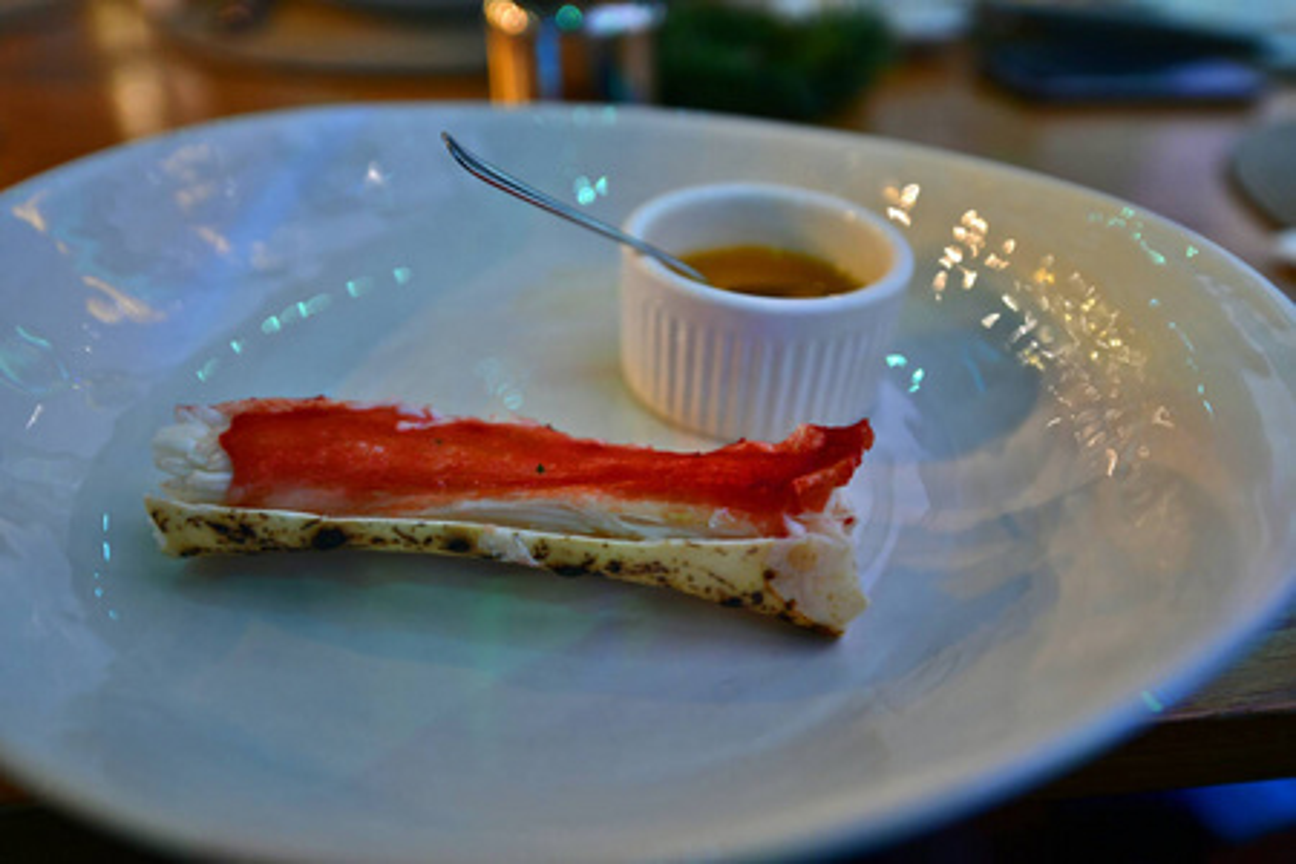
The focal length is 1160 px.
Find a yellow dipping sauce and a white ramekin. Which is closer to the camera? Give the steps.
Yellow dipping sauce: at (770, 272), depth ≈ 27.8 cm
White ramekin: at (758, 332), depth ≈ 24.4 cm
Comparison: 24.4 < 27.8
Closer: white ramekin
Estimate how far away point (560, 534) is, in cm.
21.1
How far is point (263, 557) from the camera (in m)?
0.21
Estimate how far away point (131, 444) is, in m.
0.23
